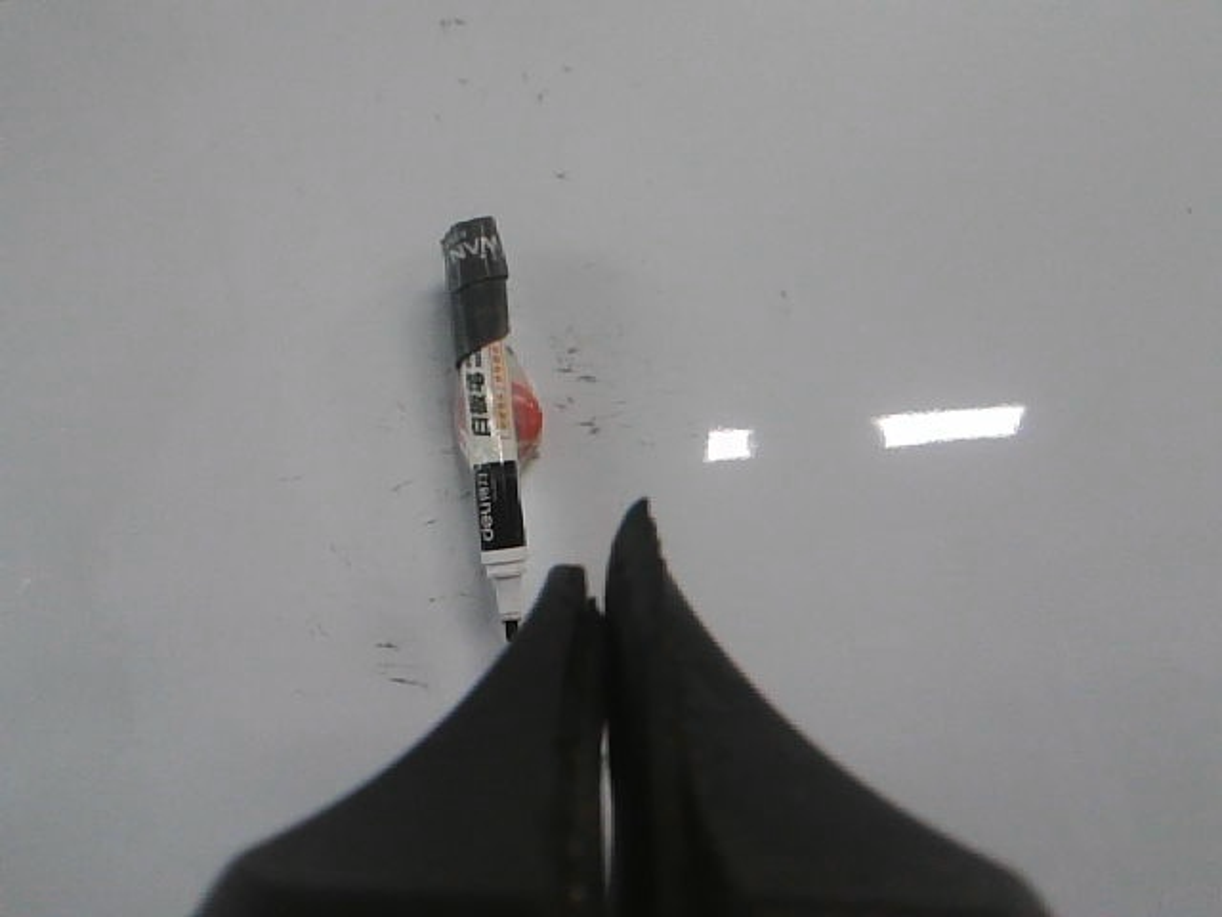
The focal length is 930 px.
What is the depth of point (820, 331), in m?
0.330
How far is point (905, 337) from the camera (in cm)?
32.8
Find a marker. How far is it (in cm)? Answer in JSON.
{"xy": [491, 449], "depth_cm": 30.5}
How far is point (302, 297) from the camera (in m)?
0.342
